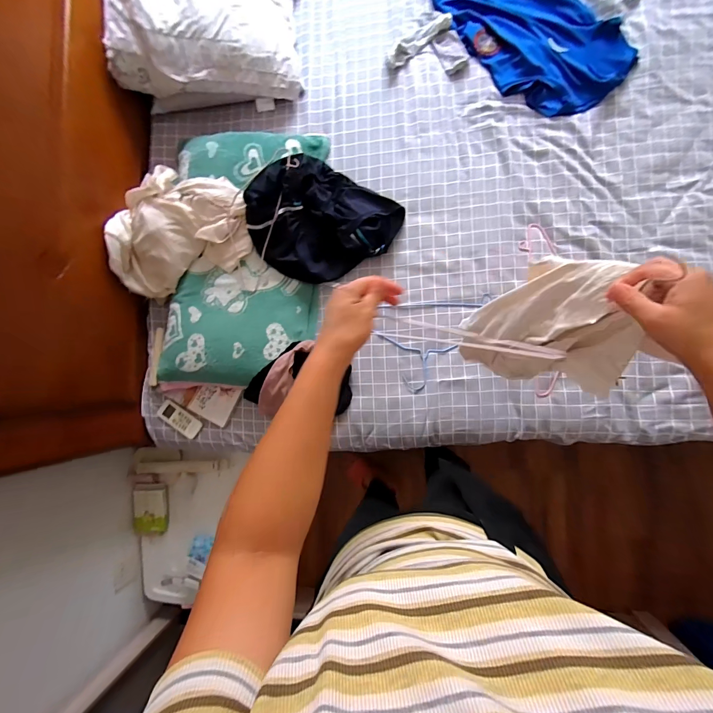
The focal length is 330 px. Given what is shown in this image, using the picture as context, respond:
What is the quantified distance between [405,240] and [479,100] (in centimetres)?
42.4

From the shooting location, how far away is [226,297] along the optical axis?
0.877m

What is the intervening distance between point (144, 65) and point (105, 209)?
1.304 ft

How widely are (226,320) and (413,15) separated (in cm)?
100.6

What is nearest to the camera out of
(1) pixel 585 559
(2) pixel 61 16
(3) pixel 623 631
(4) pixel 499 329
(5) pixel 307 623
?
(3) pixel 623 631

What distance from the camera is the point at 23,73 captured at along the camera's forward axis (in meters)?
0.694

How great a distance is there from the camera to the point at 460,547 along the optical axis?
0.365 m

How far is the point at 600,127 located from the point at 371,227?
0.644 metres

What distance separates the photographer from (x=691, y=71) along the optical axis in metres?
0.825

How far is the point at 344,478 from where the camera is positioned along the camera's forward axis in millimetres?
1337

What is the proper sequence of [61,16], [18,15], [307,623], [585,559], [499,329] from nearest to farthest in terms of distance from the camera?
[307,623], [499,329], [18,15], [61,16], [585,559]

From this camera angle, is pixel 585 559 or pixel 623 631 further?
pixel 585 559

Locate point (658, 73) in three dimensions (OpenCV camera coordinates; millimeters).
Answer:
(764, -719, 830)

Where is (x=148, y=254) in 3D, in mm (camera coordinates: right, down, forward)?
(-545, -269, 859)

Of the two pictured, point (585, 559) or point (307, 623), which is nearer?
point (307, 623)

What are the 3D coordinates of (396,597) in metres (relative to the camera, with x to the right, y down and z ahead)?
(0.029, 0.176, 0.246)

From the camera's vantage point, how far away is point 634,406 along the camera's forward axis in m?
0.795

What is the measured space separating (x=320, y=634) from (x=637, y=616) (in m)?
1.512

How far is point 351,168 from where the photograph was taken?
927 millimetres

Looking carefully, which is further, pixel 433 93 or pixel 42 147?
pixel 433 93

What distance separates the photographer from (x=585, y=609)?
20.9cm

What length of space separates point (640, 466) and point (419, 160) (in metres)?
1.394

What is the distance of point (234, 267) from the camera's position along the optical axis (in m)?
0.872
